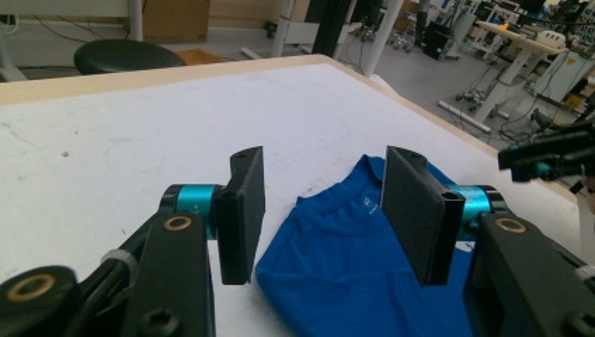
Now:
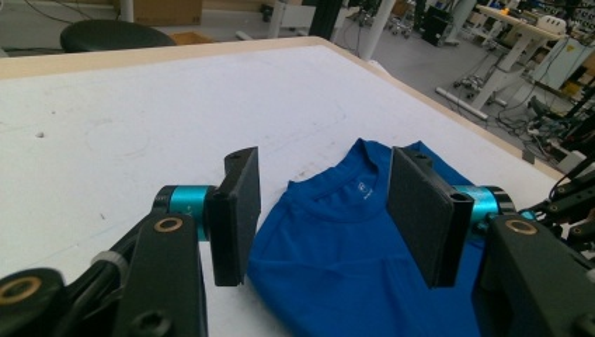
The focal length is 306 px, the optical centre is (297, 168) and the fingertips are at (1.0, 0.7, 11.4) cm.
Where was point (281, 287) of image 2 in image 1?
[292, 298]
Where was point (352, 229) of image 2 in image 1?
[359, 243]
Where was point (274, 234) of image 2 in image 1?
[285, 248]
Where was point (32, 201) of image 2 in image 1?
[59, 217]
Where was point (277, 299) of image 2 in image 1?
[288, 311]
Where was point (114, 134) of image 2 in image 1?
[132, 152]
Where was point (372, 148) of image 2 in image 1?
[376, 163]
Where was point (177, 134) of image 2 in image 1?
[191, 152]
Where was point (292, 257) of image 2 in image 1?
[302, 270]
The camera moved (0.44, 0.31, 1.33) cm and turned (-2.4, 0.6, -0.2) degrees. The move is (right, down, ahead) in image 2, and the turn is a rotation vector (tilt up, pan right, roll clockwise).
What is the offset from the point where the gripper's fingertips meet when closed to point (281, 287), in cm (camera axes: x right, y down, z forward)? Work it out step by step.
Match in image 1: (292, 298)
Lens distortion: small
With the camera's turn undone = (292, 298) rotated by (2.4, -0.6, 0.2) degrees = (288, 283)
Shift in x = 288 - 281 = 7 px, too small to triangulate
Depth by eye ≈ 19.8 cm
Right of the camera = (x - centre x) * depth / focal length = (281 - 297) * 19.8 / 306 = -1.0 cm
Down from the camera = (y - centre y) * depth / focal length = (287 - 168) * 19.8 / 306 = 7.7 cm
From the fingertips = (right, down, depth) - fingertips = (-1.0, 7.7, 19.8) - (1.0, 0.7, 11.4) = (-2.0, 7.0, 8.4) cm
Is that point where the fingertips would close? no
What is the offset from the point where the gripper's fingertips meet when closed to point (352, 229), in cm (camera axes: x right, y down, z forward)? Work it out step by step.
Match in image 1: (359, 243)
Lens distortion: small
With the camera's turn undone = (359, 243) rotated by (2.4, -0.6, 0.2) degrees = (355, 230)
Shift in x = 355 - 352 = 3 px, too small to triangulate
Depth by eye ≈ 25.9 cm
Right of the camera = (x - centre x) * depth / focal length = (352 - 297) * 25.9 / 306 = 4.7 cm
Down from the camera = (y - centre y) * depth / focal length = (229 - 168) * 25.9 / 306 = 5.2 cm
From the fingertips = (right, down, depth) - fingertips = (4.7, 5.2, 25.9) - (1.0, 0.7, 11.4) = (3.7, 4.5, 14.5) cm
Is that point where the fingertips would close? no
